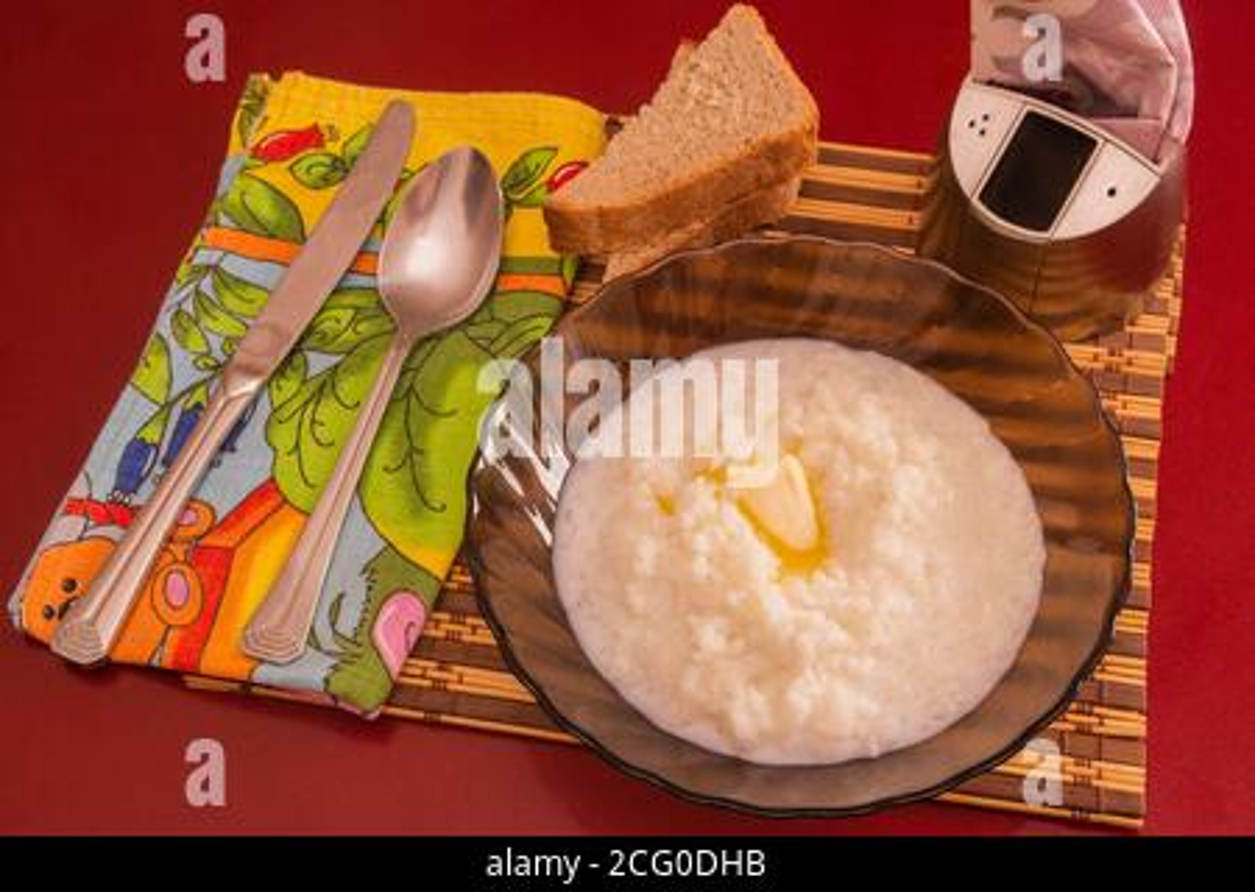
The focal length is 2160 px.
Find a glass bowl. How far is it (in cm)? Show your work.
Position in the image: (860, 321)
Edges: (469, 561), (1122, 455)
Size in pixels = √((1122 - 469)² + (561 - 455)²) = 662 px
Physical size ≈ 20.7 cm
Distance = focal length · physical size / size in pixels = 2160 · 20.7 / 662 = 67.5 cm
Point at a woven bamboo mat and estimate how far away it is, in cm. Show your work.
Position in the image: (1116, 681)
Edges: (188, 681), (1150, 472)
Size in pixels = √((1150 - 188)² + (681 - 472)²) = 984 px
Physical size ≈ 31.1 cm
Distance = focal length · physical size / size in pixels = 2160 · 31.1 / 984 = 68.3 cm
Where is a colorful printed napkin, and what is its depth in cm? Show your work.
Position in the image: (310, 397)
Edges: (177, 670), (467, 96)
Size in pixels = √((467 - 177)² + (670 - 96)²) = 643 px
Physical size ≈ 21.4 cm
Distance = focal length · physical size / size in pixels = 2160 · 21.4 / 643 = 71.9 cm
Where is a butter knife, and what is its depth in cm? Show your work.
Position in the image: (244, 386)
Edges: (71, 659), (411, 112)
Size in pixels = √((411 - 71)² + (659 - 112)²) = 644 px
Physical size ≈ 21.6 cm
Distance = focal length · physical size / size in pixels = 2160 · 21.6 / 644 = 72.4 cm
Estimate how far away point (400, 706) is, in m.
0.68
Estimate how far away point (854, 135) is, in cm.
79.2
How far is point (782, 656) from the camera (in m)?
0.63
